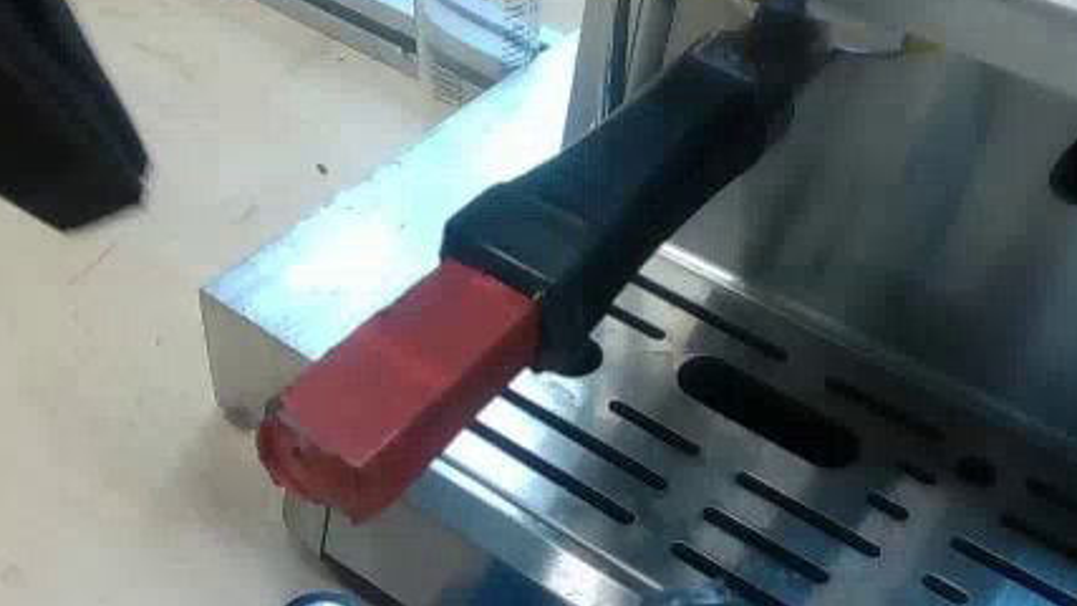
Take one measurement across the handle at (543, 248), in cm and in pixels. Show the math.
Physical span ≈ 3.0 cm
Opposite edges: (485, 190), (606, 311)
Span in pixels = √((606 − 485)² + (311 − 190)²) = 171 px
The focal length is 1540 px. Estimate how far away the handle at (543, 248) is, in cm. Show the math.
Distance from the camera = focal length × physical span ÷ span in pixels = 1540 × 3.0 ÷ 171 = 27.0 cm
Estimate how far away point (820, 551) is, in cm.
39.1
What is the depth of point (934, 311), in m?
0.429
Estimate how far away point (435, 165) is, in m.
0.511
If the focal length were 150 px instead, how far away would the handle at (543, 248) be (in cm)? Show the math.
Distance from the camera = focal length × physical span ÷ span in pixels = 150 × 3.0 ÷ 171 = 2.6 cm
